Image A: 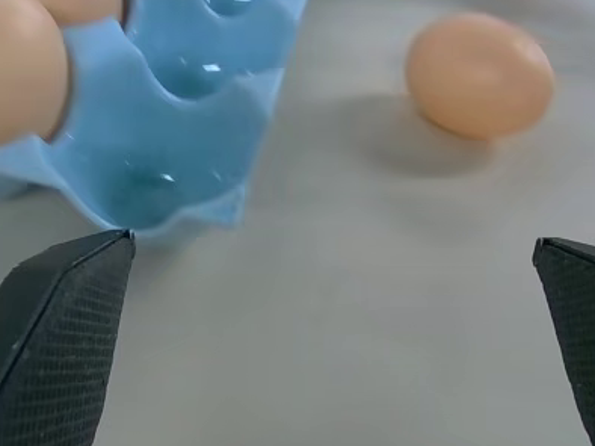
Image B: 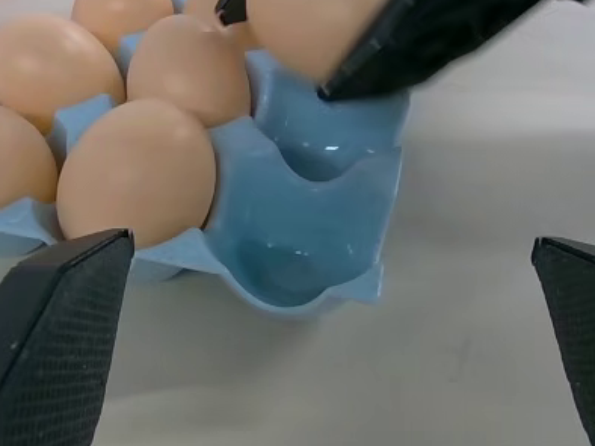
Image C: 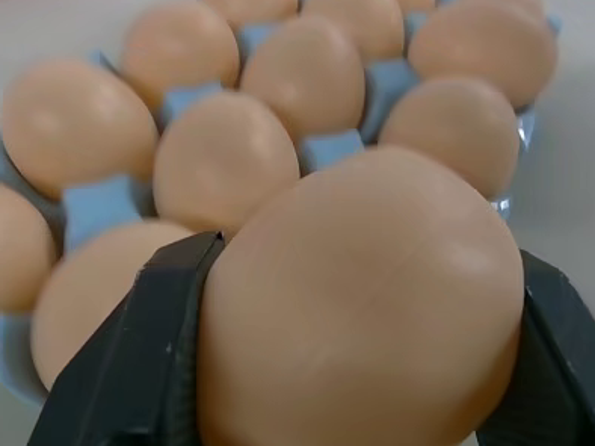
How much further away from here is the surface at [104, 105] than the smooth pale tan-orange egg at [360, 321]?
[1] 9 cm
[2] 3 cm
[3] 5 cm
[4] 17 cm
1
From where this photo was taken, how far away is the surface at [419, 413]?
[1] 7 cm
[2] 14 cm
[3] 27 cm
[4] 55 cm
1
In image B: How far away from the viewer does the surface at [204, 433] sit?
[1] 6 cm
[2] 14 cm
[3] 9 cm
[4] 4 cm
2
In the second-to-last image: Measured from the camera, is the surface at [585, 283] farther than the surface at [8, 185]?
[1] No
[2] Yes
1
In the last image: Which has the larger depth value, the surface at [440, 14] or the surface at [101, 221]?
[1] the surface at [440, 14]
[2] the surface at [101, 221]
1
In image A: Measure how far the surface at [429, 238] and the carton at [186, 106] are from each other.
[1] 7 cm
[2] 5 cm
1
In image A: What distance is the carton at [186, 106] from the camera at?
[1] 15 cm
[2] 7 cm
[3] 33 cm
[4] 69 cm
1
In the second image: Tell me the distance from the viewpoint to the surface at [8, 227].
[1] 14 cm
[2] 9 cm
1
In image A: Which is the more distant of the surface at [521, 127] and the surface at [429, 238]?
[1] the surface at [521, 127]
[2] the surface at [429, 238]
1
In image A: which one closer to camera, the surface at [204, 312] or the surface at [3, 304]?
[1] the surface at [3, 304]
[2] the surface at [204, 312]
1
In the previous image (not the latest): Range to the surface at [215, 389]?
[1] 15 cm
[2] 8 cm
1
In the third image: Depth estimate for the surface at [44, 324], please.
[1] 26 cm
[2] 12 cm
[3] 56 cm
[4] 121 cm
2
